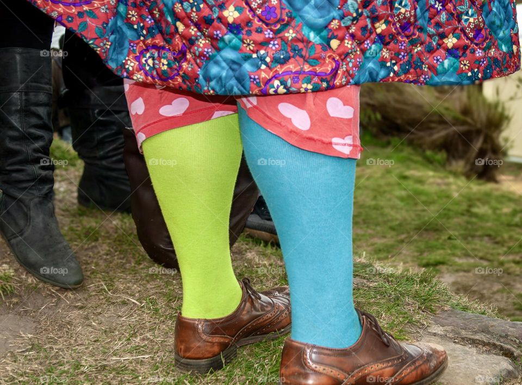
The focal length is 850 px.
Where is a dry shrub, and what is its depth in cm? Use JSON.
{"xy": [440, 122], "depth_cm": 401.9}
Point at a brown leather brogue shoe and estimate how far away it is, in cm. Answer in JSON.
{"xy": [231, 329], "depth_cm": 141.0}
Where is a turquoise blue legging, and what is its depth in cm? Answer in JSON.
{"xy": [309, 232], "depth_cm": 118.7}
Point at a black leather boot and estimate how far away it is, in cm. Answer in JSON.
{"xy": [100, 145], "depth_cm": 229.2}
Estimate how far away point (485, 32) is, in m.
1.201
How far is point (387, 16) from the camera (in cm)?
110.9
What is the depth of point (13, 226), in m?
1.753
